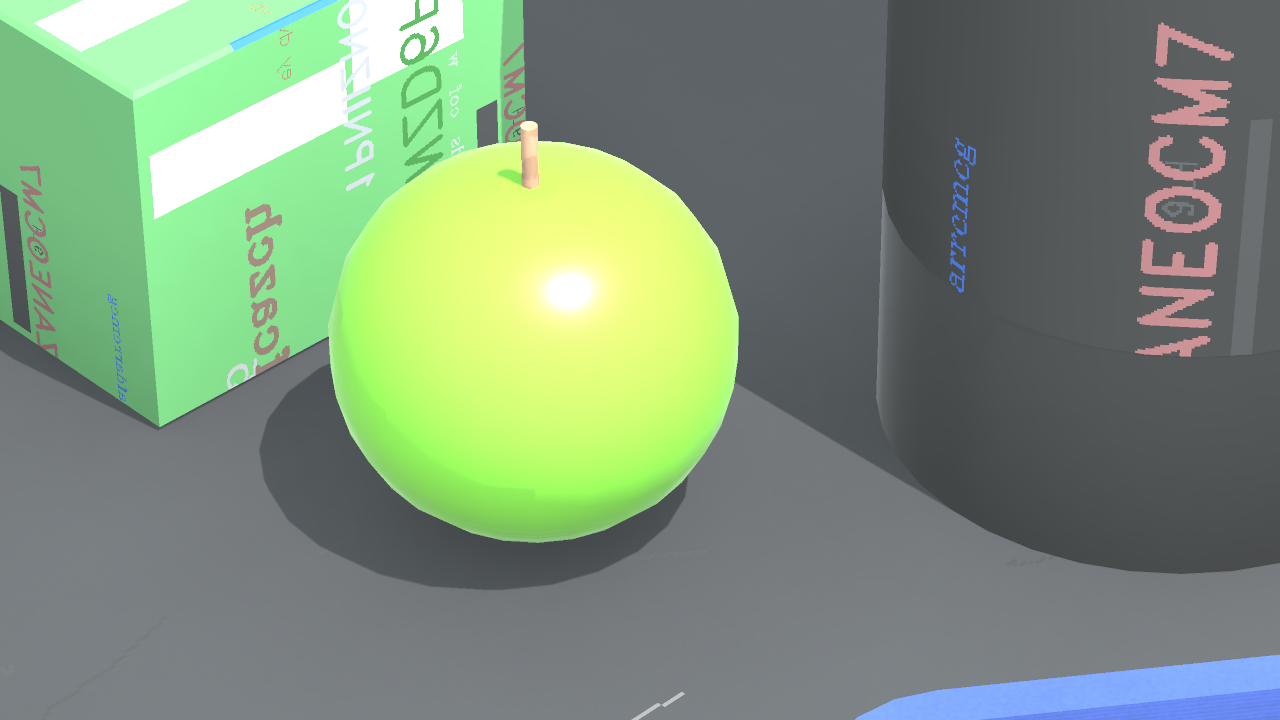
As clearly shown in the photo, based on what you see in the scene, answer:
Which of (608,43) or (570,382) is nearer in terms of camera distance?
(570,382)

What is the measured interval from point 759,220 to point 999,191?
0.108 m

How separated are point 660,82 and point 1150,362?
158 millimetres

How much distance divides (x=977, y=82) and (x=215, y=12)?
0.401 ft

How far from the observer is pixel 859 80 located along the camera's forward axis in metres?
0.802

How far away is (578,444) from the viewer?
2.186 ft

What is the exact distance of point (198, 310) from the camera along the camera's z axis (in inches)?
28.16

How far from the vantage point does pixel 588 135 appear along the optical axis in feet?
2.587

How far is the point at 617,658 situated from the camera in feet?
2.217

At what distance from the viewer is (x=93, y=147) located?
69.9cm

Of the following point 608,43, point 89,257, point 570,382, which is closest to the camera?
point 570,382

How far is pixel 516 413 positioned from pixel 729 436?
0.211 feet

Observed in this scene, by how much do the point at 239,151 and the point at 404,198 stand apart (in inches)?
1.47

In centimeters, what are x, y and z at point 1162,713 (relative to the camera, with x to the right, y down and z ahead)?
(6.7, 4.5, 59.0)

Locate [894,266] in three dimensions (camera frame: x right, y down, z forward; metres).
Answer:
(0.038, -0.014, 0.699)

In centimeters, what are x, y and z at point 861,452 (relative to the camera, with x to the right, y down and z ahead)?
(3.4, 1.4, 71.6)

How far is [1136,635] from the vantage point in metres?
0.680

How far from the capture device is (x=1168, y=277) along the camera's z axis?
66.0cm

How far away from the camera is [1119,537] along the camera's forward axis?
27.11 inches

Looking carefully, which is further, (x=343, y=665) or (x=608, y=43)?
(x=608, y=43)

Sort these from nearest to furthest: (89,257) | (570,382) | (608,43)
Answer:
(570,382) < (89,257) < (608,43)

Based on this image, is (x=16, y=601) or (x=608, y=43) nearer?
(x=16, y=601)

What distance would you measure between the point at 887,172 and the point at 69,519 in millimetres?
135
